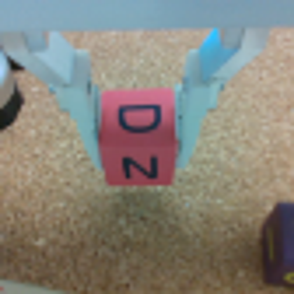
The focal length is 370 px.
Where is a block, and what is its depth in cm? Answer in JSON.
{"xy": [138, 141], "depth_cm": 16.5}
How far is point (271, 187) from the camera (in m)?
0.24
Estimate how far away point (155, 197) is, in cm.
23.8
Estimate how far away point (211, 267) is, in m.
0.21
